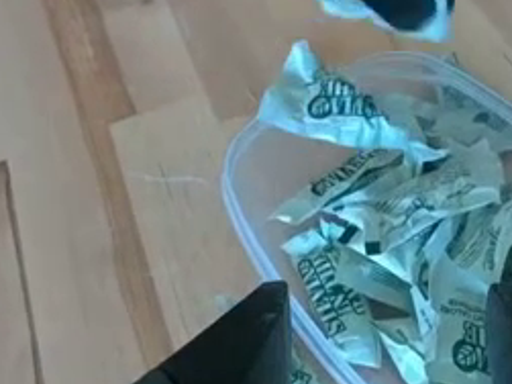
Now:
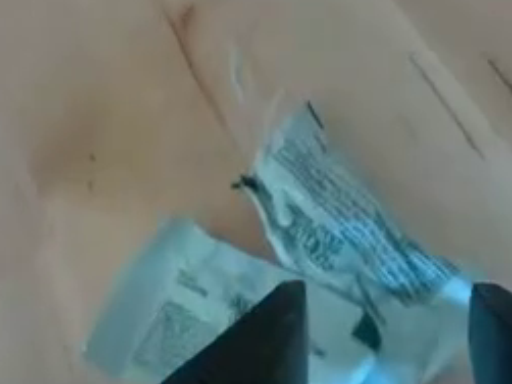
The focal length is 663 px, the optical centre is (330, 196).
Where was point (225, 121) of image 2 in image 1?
[406, 57]
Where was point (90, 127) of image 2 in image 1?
[333, 50]
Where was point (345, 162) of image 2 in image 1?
[466, 79]
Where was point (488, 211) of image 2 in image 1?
out of view
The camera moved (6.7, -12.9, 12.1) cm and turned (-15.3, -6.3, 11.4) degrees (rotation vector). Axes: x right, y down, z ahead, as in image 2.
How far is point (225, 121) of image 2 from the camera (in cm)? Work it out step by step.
Same point in image 1: (406, 57)
Lens distortion: small
Corrected for the turn = (406, 57) rotated by (15.3, 6.3, -11.4) degrees = (441, -170)
Shift in y = -170 − 121 = -291 px
Pixels from centre = -170 − 196 = -366 px
Depth = (focal length × move down − pixels from centre × move ahead) / shift = (663 × (-12.9) − (-366) × 12.1) / (-291) = (-8552.7 − (-4428.6)) / (-291) = -4124.1 / (-291) = 14.2 cm
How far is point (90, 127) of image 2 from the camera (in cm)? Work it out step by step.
Same point in image 1: (333, 50)
Lens distortion: small
Corrected for the turn = (333, 50) rotated by (15.3, 6.3, -11.4) degrees = (359, -157)
Shift in y = -157 − 127 = -284 px
Pixels from centre = -157 − 196 = -353 px
Depth = (focal length × move down − pixels from centre × move ahead) / shift = (663 × (-12.9) − (-353) × 12.1) / (-284) = (-8552.7 − (-4271.3)) / (-284) = -4281.4 / (-284) = 15.1 cm
